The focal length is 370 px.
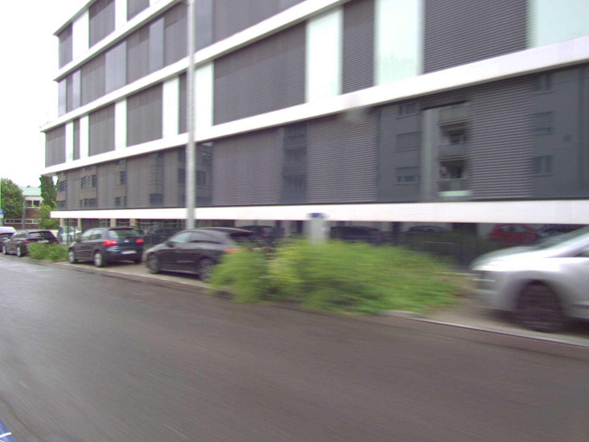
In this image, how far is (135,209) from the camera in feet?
68.4

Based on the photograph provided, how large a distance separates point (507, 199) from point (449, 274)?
327 cm

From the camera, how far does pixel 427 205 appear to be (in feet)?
35.1

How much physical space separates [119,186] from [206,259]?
15.2 metres

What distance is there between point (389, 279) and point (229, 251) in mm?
4155

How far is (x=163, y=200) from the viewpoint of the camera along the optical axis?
758 inches

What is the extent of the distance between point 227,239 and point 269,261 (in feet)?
5.56

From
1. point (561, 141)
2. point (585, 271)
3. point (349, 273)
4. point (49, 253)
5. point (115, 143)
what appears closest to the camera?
point (585, 271)

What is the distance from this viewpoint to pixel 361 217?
11.9m

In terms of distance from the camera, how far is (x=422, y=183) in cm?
1114

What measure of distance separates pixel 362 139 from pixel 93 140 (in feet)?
66.4

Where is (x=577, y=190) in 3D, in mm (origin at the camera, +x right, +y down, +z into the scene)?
(6470, -674, 8991)

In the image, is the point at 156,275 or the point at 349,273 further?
the point at 156,275

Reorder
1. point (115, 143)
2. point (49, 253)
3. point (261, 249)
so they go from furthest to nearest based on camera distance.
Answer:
point (115, 143)
point (49, 253)
point (261, 249)

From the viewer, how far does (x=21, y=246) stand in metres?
18.4

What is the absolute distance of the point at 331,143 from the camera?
511 inches

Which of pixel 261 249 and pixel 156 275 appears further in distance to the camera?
pixel 156 275

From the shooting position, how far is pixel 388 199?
11744mm

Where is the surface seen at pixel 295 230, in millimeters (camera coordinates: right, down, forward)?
(25, 372, 14137)

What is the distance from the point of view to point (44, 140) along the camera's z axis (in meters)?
30.3

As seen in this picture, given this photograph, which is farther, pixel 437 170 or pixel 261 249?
pixel 437 170

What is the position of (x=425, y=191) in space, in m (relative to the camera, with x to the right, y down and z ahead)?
(3.81, -0.85, 11.15)

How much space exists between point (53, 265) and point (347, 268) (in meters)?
13.7
